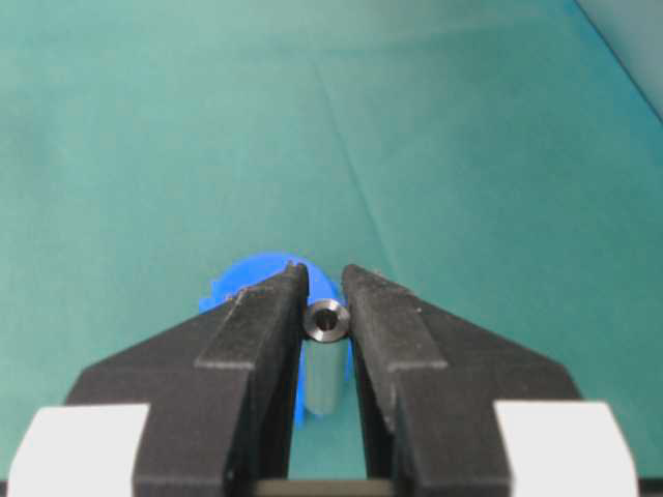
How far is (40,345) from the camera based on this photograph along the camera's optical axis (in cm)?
29.1

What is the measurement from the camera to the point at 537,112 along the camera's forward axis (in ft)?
1.280

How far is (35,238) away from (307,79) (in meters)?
0.175

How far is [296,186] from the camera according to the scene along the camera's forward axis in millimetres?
348

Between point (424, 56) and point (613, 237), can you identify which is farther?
point (424, 56)

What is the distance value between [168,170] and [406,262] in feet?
0.432

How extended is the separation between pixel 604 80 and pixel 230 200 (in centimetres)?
24.2

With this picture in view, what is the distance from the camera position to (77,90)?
14.83 inches

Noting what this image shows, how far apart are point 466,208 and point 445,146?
1.70 inches

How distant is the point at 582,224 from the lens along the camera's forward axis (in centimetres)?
34.7

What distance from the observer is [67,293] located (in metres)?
0.306

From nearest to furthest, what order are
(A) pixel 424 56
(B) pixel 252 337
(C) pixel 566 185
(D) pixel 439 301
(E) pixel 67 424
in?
(E) pixel 67 424, (B) pixel 252 337, (D) pixel 439 301, (C) pixel 566 185, (A) pixel 424 56

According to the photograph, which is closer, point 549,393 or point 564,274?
point 549,393

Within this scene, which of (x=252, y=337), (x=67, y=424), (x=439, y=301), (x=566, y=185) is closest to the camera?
(x=67, y=424)

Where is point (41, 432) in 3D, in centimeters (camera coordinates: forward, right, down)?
(7.2, -3.0, 1.9)

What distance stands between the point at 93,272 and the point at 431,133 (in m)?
0.194

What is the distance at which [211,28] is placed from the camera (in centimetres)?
41.2

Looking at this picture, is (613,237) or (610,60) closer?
(613,237)

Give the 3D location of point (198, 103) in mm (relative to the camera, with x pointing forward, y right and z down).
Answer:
(377, -72, -87)

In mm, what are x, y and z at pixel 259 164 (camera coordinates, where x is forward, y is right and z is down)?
(355, -36, -50)

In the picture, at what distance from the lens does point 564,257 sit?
33.5 centimetres

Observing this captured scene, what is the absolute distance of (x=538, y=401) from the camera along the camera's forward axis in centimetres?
7.7

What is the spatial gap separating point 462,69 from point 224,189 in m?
0.168
